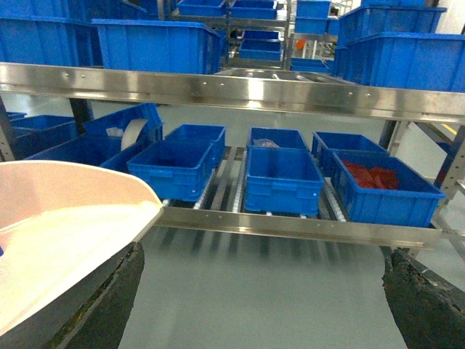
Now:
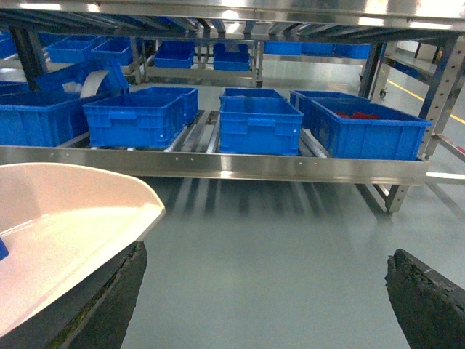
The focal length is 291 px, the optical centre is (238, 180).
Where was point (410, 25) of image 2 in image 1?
[425, 117]
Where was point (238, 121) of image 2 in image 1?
[263, 185]
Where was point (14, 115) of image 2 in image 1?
hidden
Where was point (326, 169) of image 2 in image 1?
[342, 230]
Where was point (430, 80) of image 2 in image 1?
[449, 147]
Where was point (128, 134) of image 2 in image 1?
[164, 188]
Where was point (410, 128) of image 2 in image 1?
[423, 199]
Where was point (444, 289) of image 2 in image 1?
on the gripper
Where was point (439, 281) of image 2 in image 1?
on the gripper
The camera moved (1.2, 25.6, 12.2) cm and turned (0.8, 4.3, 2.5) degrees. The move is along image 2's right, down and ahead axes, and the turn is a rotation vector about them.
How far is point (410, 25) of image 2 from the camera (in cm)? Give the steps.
Match in image 1: (425, 117)
Lens distortion: small
Corrected for the turn = (425, 117) rotated by (-0.8, -4.3, -2.5) degrees = (392, 117)
Shift in y = 117 - 25 = 92 px
Pixels from centre = 117 - 180 = -63 px
Depth = (focal length * move down - pixels from centre * move ahead) / shift = (291 * 25.6 - (-63) * 12.2) / 92 = (7449.6 - (-768.6)) / 92 = 8218.2 / 92 = 89.3 cm
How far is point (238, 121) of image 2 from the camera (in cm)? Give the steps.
Match in image 1: (263, 185)
Lens distortion: small
Corrected for the turn = (263, 185) rotated by (-0.8, -4.3, -2.5) degrees = (241, 188)
Shift in y = 188 - 121 = 67 px
Pixels from centre = 188 - 180 = 8 px
Depth = (focal length * move down - pixels from centre * move ahead) / shift = (291 * 25.6 - 8 * 12.2) / 67 = (7449.6 - 97.6) / 67 = 7352 / 67 = 109.7 cm
